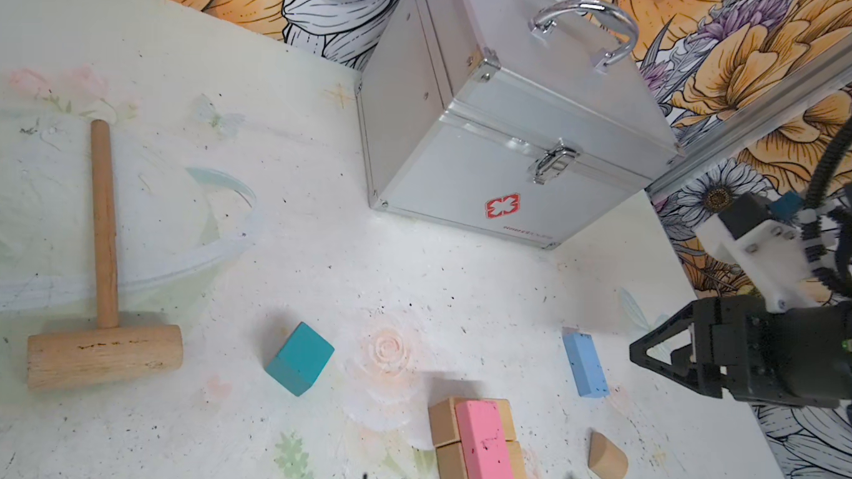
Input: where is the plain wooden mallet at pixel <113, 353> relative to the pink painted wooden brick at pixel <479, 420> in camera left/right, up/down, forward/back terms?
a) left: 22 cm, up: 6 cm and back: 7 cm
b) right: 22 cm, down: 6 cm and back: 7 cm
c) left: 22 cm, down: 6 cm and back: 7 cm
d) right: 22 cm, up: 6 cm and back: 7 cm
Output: a)
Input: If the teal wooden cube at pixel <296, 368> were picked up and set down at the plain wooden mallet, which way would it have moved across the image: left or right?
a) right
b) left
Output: b)
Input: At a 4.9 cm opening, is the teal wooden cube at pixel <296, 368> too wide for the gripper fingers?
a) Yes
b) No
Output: b)
